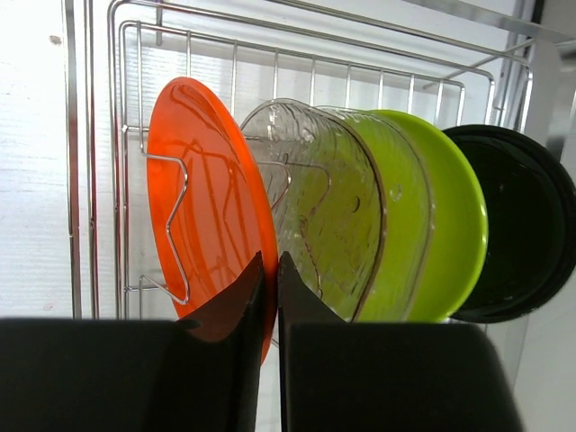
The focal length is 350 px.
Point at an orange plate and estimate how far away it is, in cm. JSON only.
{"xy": [222, 224], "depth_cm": 18.1}
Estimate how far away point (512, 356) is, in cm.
43.4
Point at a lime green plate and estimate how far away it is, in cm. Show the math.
Position in the image: (459, 242)
Edge pixels: (421, 119), (455, 309)
Size in pixels = sqrt((455 - 421)**2 + (309 - 119)**2) = 193 px
Actual size ~ 11.0 cm
Depth = focal length * actual size / size in pixels = 350 * 11.0 / 193 = 19.9 cm
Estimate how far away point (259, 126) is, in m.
0.222
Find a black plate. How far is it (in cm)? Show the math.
Position in the image: (528, 191)
Edge pixels: (508, 130), (517, 317)
Size in pixels = sqrt((517 - 508)**2 + (317 - 130)**2) = 187 px
Actual size ~ 12.8 cm
Depth = focal length * actual size / size in pixels = 350 * 12.8 / 187 = 24.0 cm
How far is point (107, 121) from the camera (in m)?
0.237
